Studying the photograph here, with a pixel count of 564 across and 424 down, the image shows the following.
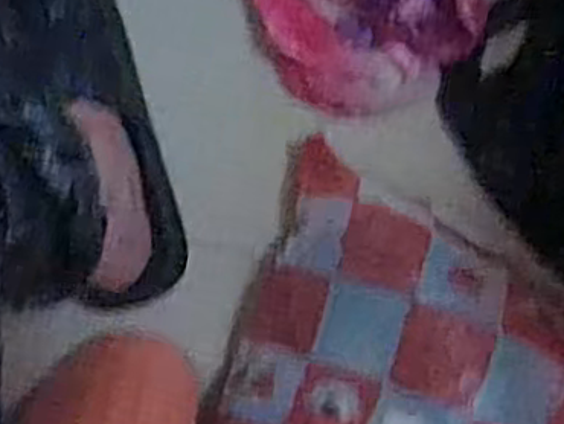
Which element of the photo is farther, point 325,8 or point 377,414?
point 325,8

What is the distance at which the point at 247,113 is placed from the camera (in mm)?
662

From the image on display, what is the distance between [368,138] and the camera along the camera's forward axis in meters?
0.636

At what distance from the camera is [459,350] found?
555mm

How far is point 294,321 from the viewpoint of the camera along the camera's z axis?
0.602m

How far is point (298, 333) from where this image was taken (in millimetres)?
598

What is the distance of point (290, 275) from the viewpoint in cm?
61.3

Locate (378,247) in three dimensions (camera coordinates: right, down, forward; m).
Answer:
(0.055, 0.020, 0.586)

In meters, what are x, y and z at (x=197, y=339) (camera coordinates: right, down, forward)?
(-0.056, 0.084, 0.681)

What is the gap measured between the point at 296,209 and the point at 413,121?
0.090 meters

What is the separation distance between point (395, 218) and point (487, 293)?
0.065 metres

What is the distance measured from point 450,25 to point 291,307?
19.2 centimetres

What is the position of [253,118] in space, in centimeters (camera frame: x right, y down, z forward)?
(-1.8, -6.1, 66.3)

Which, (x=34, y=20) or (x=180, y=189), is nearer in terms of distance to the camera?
(x=34, y=20)

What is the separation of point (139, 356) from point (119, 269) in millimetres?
67

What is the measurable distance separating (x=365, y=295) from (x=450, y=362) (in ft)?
0.203

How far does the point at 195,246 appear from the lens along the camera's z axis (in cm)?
67.5

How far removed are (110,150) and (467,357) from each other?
0.228m

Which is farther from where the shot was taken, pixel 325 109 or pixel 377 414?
pixel 325 109

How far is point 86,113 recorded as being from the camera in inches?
22.59

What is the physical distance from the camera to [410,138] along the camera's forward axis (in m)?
0.628
